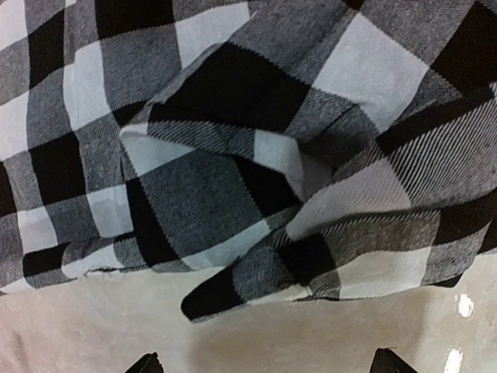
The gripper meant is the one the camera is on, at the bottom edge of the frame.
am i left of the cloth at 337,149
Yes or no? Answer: Yes.
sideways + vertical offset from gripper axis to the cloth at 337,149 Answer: 0.027m to the right, then 0.062m up.
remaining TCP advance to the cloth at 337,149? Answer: Around 0.049m.
